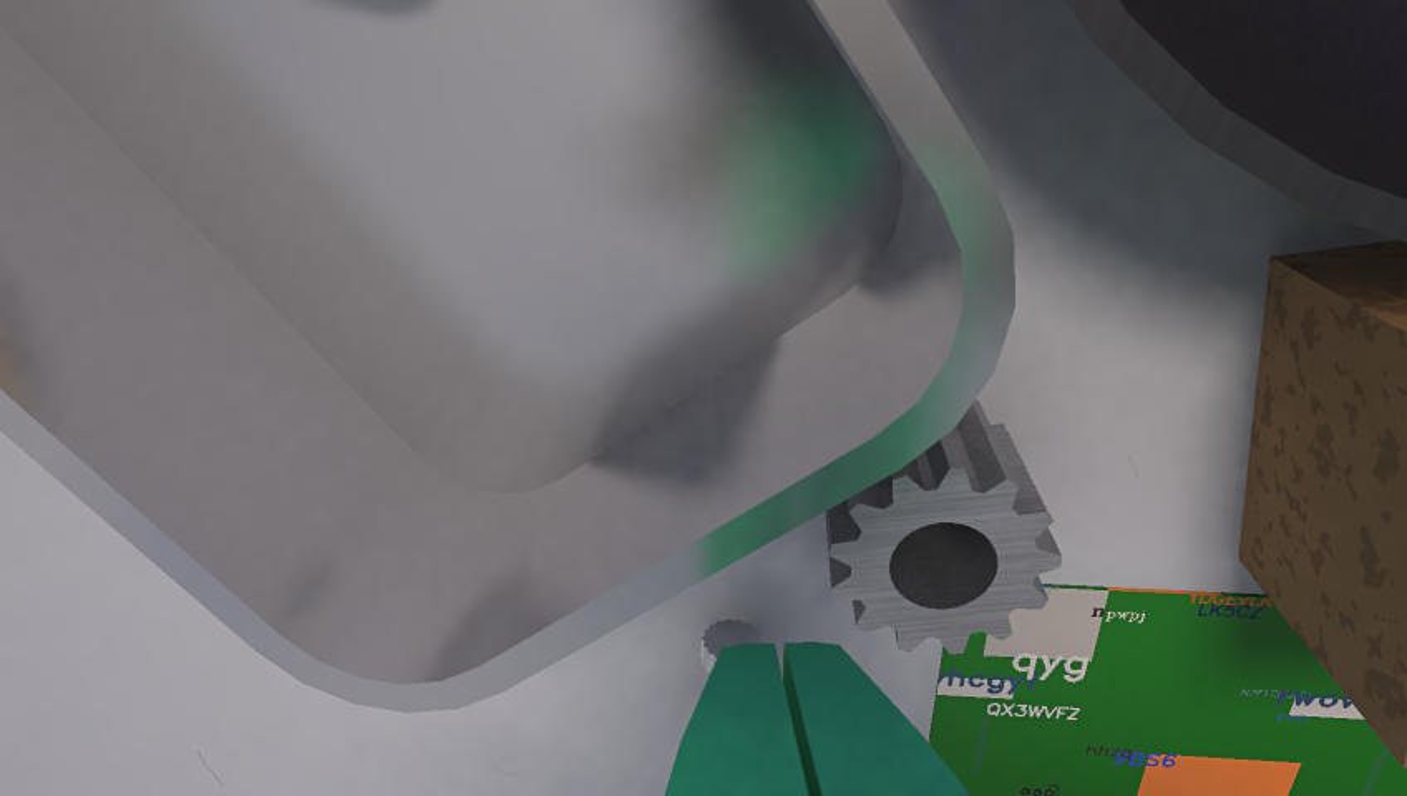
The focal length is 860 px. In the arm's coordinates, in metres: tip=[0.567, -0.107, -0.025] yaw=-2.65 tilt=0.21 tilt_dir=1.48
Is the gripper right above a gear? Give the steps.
Gear: at (944, 559)
Spot straight below the gripper: (779, 492)
Offset right in the image ≈ 0.022 m
Offset up in the image ≈ -0.002 m
Image right, in the arm's axes = (cos(yaw), sin(yaw)) = (cos(-2.65), sin(-2.65)) = (-0.882, -0.472)
Image up, in the arm's axes = (-sin(yaw), cos(yaw)) = (0.472, -0.882)
Move = offset right × image right + offset up × image up = 0.022 × (-0.882, -0.472) + (-0.002) × (0.472, -0.882) = (-0.020, -0.009) m
Goal = tip + move = (0.567, -0.107) + (-0.020, -0.009) = (0.547, -0.116) m
Distance to move = √((-0.020)² + (-0.009)²) = 0.022 m
Lined up (within 0.02 m)? 0.022 ≥ 0.02, so no
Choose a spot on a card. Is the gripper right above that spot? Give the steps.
Card: at (1152, 703)
Spot straight below the gripper: (779, 492)
Offset right in the image ≈ 0.059 m
Offset up in the image ≈ -0.035 m
Image right, in the arm's axes = (cos(yaw), sin(yaw)) = (cos(-2.65), sin(-2.65)) = (-0.882, -0.472)
Image up, in the arm's axes = (-sin(yaw), cos(yaw)) = (0.472, -0.882)
Move = offset right × image right + offset up × image up = 0.059 × (-0.882, -0.472) + (-0.035) × (0.472, -0.882) = (-0.069, 0.003) m
Goal = tip + move = (0.567, -0.107) + (-0.069, 0.003) = (0.498, -0.104) m
Distance to move = √((-0.069)² + 0.003²) = 0.069 m
Lined up (within 0.02 m)? 0.069 ≥ 0.02, so no
